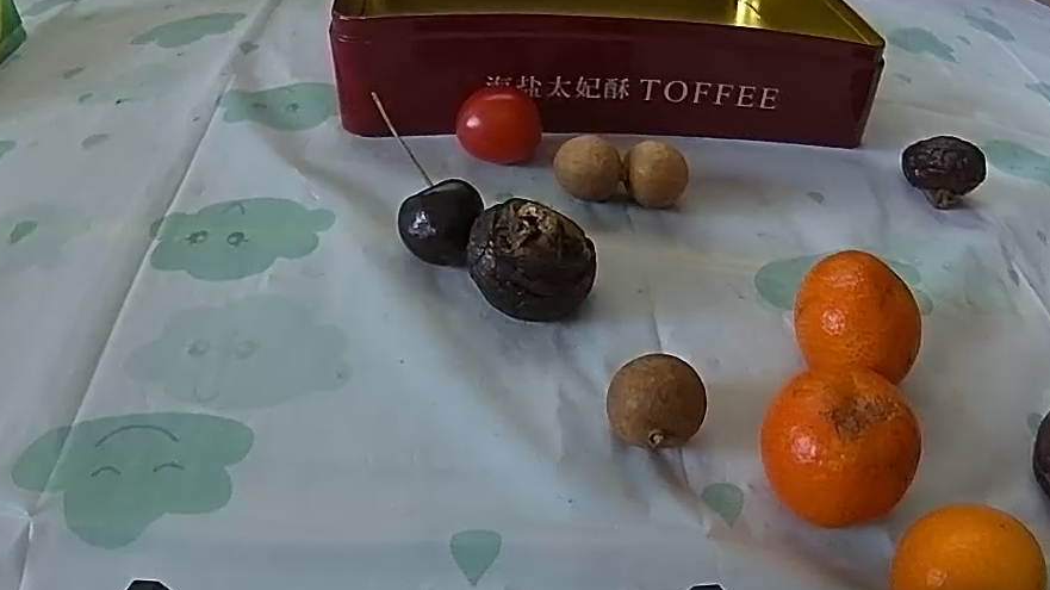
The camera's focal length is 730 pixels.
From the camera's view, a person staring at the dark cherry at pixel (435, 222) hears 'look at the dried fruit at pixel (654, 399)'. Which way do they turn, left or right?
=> right
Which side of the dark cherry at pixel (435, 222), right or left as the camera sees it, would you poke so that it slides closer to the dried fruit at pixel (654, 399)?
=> left
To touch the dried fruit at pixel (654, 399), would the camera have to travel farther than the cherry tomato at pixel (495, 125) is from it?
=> no
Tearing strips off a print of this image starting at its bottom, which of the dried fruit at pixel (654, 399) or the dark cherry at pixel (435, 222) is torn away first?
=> the dried fruit
